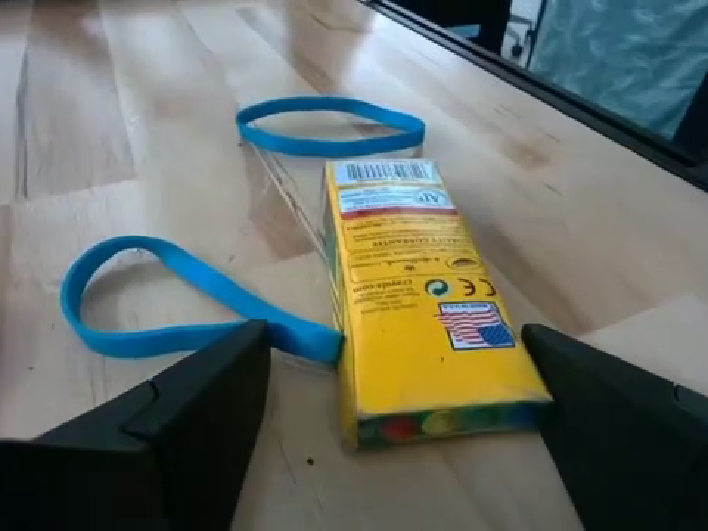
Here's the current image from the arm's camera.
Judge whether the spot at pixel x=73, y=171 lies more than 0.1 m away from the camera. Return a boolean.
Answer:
True
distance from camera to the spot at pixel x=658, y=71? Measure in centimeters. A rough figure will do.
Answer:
I'd estimate 172 cm.
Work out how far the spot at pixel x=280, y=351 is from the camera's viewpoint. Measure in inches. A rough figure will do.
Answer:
It's roughly 4 in from the lens.
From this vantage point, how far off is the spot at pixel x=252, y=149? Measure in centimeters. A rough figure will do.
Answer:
Close to 19 cm.
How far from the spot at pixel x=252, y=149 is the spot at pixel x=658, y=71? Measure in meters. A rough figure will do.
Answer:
Straight line: 2.02 m.
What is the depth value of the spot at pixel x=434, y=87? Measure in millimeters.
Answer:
Approximately 237 mm.
